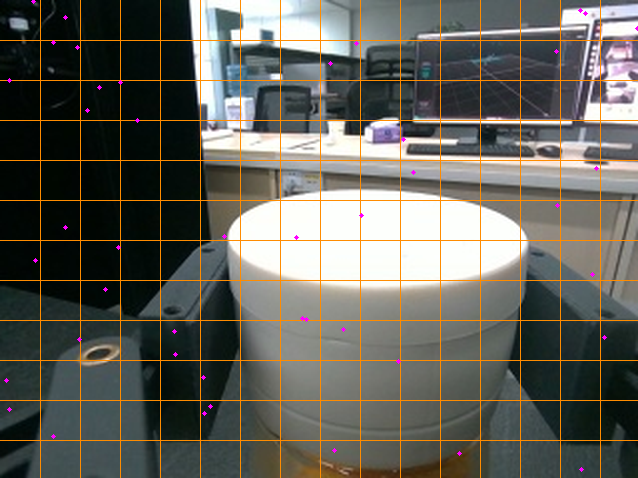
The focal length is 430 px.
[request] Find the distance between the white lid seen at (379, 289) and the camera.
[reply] 62 millimetres
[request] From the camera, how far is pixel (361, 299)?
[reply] 62 millimetres
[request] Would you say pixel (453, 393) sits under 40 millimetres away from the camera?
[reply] no
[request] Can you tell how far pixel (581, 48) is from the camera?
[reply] 1574 millimetres
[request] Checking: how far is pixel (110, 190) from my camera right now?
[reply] 1373 millimetres
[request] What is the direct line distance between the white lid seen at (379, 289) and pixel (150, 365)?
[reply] 39 millimetres
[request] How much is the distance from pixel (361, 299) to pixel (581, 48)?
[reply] 1927 millimetres
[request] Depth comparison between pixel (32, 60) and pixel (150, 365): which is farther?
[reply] pixel (32, 60)
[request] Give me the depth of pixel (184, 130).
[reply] 1263 millimetres
